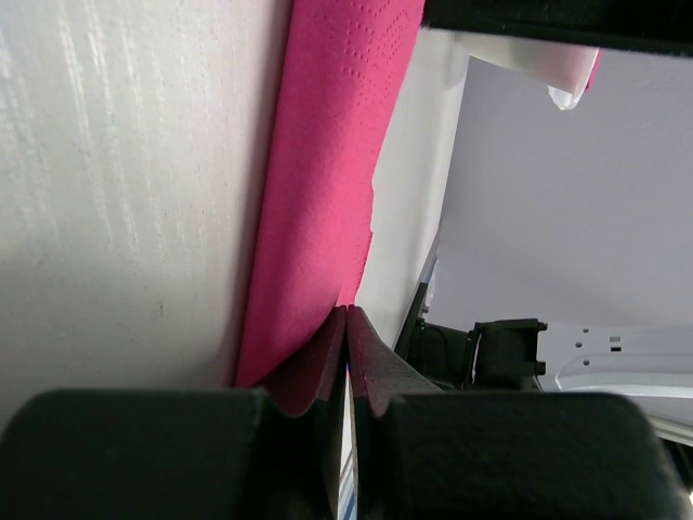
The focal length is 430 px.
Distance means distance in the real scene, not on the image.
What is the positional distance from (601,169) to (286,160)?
25.83 inches

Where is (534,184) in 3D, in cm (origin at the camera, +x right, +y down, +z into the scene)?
(28.5, -12.6, 65.0)

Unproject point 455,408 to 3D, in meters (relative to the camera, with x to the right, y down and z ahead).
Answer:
(0.008, 0.011, 0.033)

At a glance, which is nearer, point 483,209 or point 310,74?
point 310,74

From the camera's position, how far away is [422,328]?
48.2 cm

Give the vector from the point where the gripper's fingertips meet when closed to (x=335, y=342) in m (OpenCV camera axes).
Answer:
(-0.002, 0.002, -0.041)

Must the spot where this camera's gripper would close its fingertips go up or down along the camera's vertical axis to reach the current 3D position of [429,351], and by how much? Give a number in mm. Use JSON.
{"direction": "down", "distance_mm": 76}

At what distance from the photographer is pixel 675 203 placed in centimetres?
59.8

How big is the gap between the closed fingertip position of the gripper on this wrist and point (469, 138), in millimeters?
576

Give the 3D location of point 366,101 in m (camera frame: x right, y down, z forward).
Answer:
(0.004, -0.037, 0.095)

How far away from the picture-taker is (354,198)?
11.0 cm

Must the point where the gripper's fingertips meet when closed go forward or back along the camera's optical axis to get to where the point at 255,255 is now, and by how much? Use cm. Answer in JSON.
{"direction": "back", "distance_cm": 5.4}

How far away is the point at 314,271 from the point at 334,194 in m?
0.019

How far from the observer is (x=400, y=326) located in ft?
1.529

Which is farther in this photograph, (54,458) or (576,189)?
(576,189)

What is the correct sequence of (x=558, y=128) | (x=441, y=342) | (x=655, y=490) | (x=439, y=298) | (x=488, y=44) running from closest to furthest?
(x=655, y=490), (x=488, y=44), (x=441, y=342), (x=558, y=128), (x=439, y=298)

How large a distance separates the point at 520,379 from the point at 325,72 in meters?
0.398

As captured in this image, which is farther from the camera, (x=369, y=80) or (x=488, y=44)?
(x=488, y=44)

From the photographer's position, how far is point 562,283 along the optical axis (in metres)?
0.700

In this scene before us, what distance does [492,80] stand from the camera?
60.8 cm

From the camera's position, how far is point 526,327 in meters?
0.441

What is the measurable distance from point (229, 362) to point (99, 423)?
2.51 inches

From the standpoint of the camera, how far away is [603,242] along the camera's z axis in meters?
0.652

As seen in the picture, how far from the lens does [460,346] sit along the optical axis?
467mm

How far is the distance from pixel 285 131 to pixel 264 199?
0.015 meters

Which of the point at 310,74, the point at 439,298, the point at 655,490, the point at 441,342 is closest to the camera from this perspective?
the point at 655,490

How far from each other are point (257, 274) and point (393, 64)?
0.194 feet
